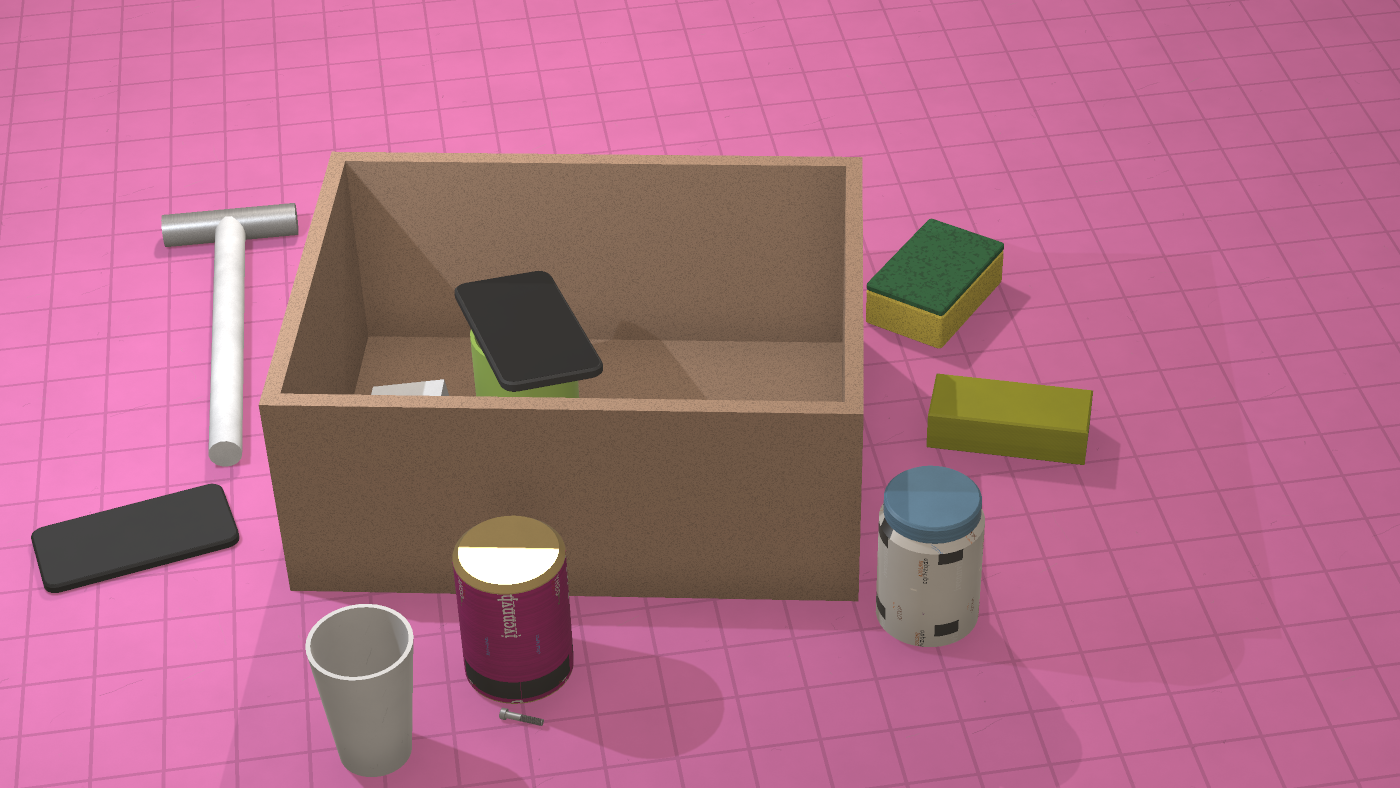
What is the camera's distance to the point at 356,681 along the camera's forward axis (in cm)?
155.7

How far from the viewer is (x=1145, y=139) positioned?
7.163ft

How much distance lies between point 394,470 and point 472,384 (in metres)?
0.255

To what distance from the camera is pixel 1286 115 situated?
2208 millimetres

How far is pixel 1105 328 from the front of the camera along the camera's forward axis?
1.978 m

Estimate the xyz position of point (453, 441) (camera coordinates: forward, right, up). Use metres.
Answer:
(1.669, -0.164, -0.032)

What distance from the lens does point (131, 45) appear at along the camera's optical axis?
2339 mm

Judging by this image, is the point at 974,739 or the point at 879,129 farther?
the point at 879,129

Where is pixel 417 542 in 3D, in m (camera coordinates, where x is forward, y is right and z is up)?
(1.729, -0.195, -0.103)

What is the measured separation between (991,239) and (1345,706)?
51.8cm

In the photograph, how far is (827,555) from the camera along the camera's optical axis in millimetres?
1719

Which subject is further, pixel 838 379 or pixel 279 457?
pixel 838 379

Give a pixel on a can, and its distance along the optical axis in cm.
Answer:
(514, 609), 161.5 cm

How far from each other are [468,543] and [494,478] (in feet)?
0.220

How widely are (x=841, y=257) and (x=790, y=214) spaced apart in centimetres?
5.6

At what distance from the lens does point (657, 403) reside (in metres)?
1.650

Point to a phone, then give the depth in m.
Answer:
(527, 331), 1.815 m

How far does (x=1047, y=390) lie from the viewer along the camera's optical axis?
186.7 cm

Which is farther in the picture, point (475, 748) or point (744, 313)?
point (744, 313)
